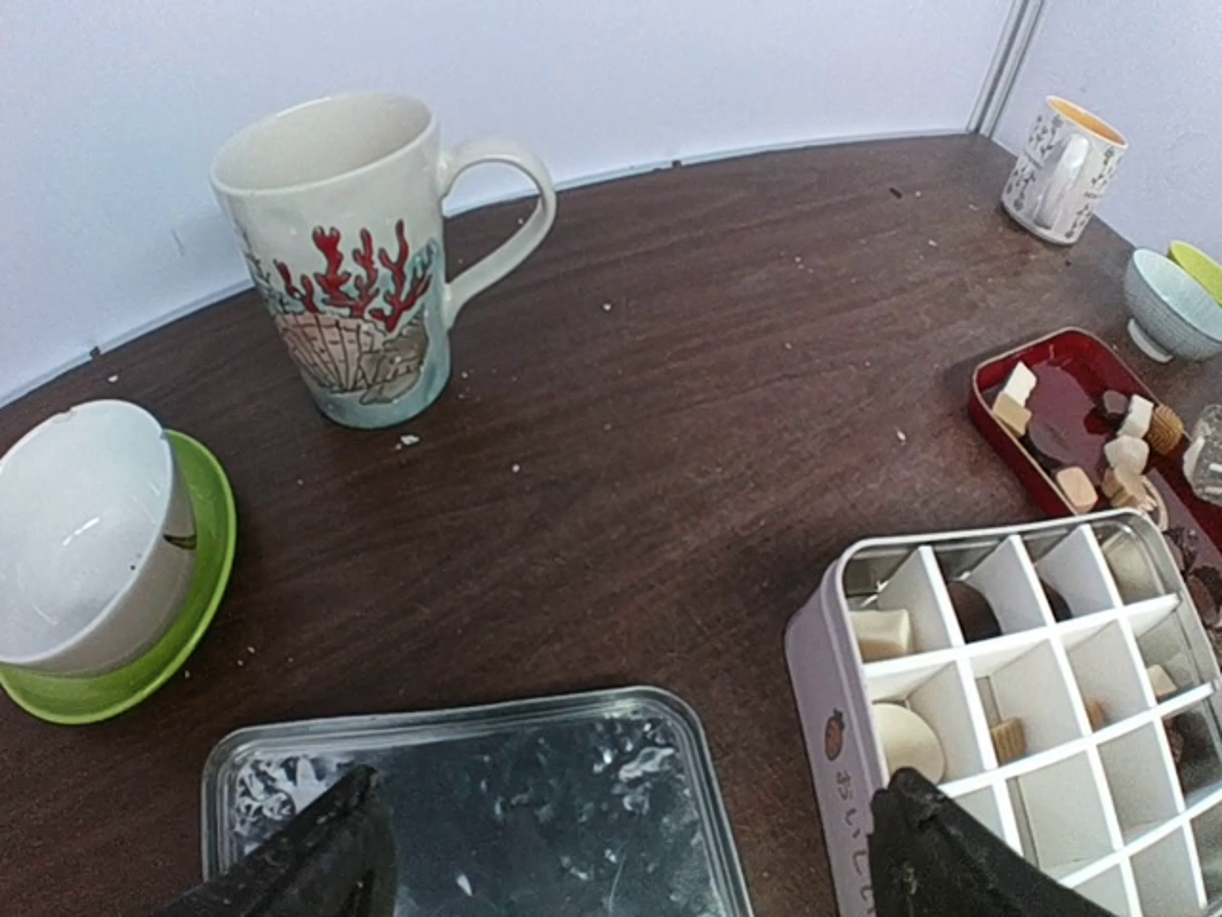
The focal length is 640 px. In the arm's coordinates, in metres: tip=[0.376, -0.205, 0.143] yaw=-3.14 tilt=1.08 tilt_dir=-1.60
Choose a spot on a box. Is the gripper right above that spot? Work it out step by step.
Box: pixel (825, 707)
Where the gripper would land: (607, 859)
Error right in the picture ≈ 0.076 m
Error up in the picture ≈ 0.050 m
Picture right, in the arm's axes = (cos(yaw), sin(yaw)) = (cos(-3.14), sin(-3.14)) = (-1.000, -0.002)
Picture up, in the arm's axes = (-sin(yaw), cos(yaw)) = (0.002, -1.000)
Move = error right × picture right + error up × picture up = 0.076 × (-1.000, -0.002) + 0.050 × (0.002, -1.000) = (-0.076, -0.050) m
Goal = tip + move = (0.376, -0.205) + (-0.076, -0.050) = (0.300, -0.255) m
Distance to move = √((-0.076)² + (-0.050)²) = 0.091 m
Lined up (within 0.02 m)? 0.091 ≥ 0.02, so no
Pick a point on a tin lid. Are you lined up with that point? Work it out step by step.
Tin lid: pixel (497, 803)
Where the gripper would land: (607, 859)
Error right in the picture ≈ -0.039 m
Error up in the picture ≈ 0.018 m
Picture right, in the arm's axes = (cos(yaw), sin(yaw)) = (cos(-3.14), sin(-3.14)) = (-1.000, -0.002)
Picture up, in the arm's axes = (-sin(yaw), cos(yaw)) = (0.002, -1.000)
Move = error right × picture right + error up × picture up = -0.039 × (-1.000, -0.002) + 0.018 × (0.002, -1.000) = (0.039, -0.018) m
Goal = tip + move = (0.376, -0.205) + (0.039, -0.018) = (0.415, -0.223) m
Distance to move = √(0.039² + (-0.018)²) = 0.043 m
Lined up (within 0.02 m)? 0.043 ≥ 0.02, so no
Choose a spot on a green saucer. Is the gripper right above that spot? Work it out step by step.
Green saucer: pixel (207, 554)
Where the gripper would land: (607, 859)
Error right in the picture ≈ -0.173 m
Error up in the picture ≈ 0.097 m
Picture right, in the arm's axes = (cos(yaw), sin(yaw)) = (cos(-3.14), sin(-3.14)) = (-1.000, -0.002)
Picture up, in the arm's axes = (-sin(yaw), cos(yaw)) = (0.002, -1.000)
Move = error right × picture right + error up × picture up = -0.173 × (-1.000, -0.002) + 0.097 × (0.002, -1.000) = (0.173, -0.097) m
Goal = tip + move = (0.376, -0.205) + (0.173, -0.097) = (0.549, -0.302) m
Distance to move = √(0.173² + (-0.097)²) = 0.198 m
Lined up (within 0.02 m)? 0.198 ≥ 0.02, so no
